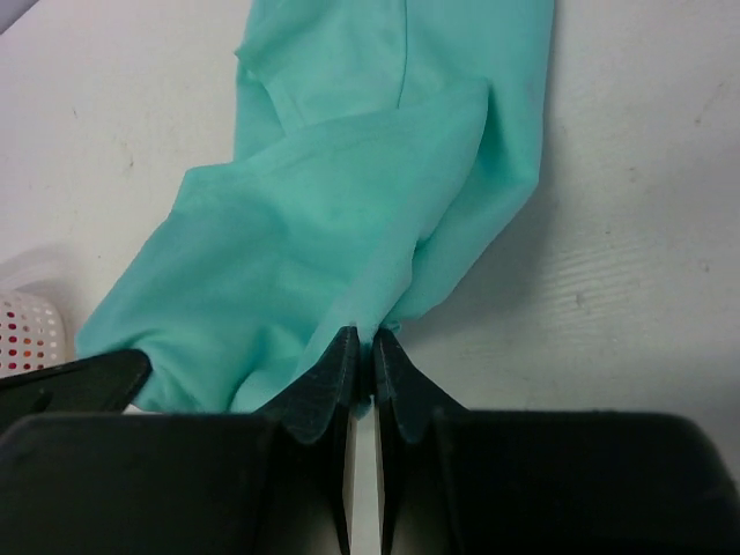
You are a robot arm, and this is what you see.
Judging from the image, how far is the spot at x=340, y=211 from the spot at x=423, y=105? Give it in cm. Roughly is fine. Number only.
8
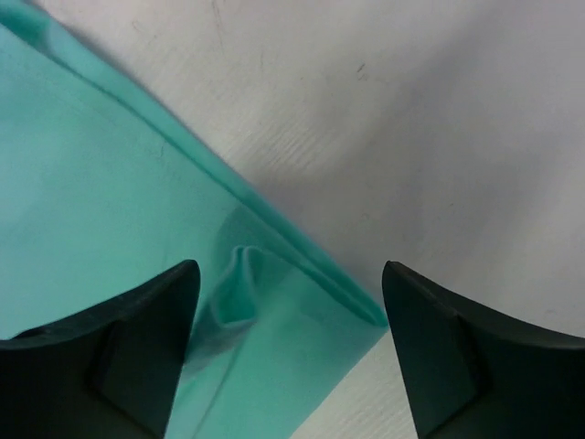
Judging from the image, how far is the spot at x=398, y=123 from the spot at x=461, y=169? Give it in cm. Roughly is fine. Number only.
3
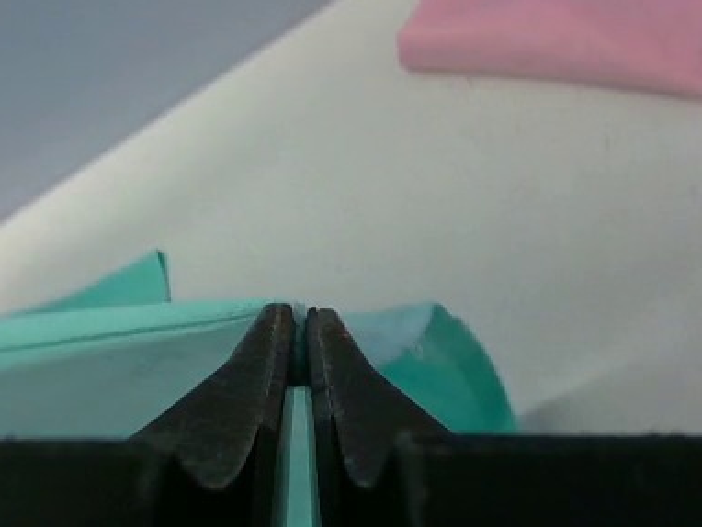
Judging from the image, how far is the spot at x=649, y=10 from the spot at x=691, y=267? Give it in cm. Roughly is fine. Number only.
18
